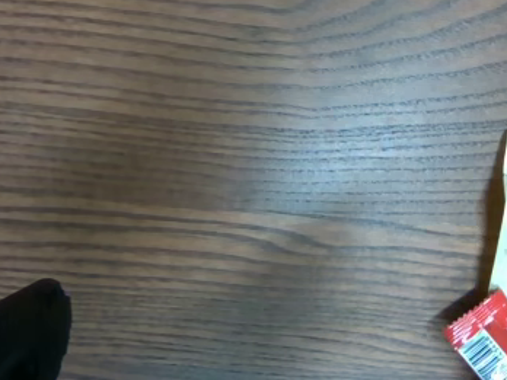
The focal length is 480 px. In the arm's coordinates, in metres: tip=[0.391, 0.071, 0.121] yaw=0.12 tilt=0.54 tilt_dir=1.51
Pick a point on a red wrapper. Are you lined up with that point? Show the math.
Red wrapper: pixel (490, 337)
Where the gripper would land: (281, 232)
Error right in the image ≈ 0.094 m
Error up in the image ≈ -0.047 m
Image right, in the arm's axes = (cos(yaw), sin(yaw)) = (cos(0.12), sin(0.12)) = (0.993, 0.120)
Image up, in the arm's axes = (-sin(yaw), cos(yaw)) = (-0.120, 0.993)
Move = error right · image right + error up · image up = 0.094 · (0.993, 0.120) + (-0.047) · (-0.120, 0.993) = (0.099, -0.035) m
New position = tip + move = (0.391, 0.071) + (0.099, -0.035) = (0.490, 0.036) m
Distance to move = √(0.099² + (-0.035)²) = 0.105 m
Lined up (within 0.02 m)? 0.105 ≥ 0.02, so no
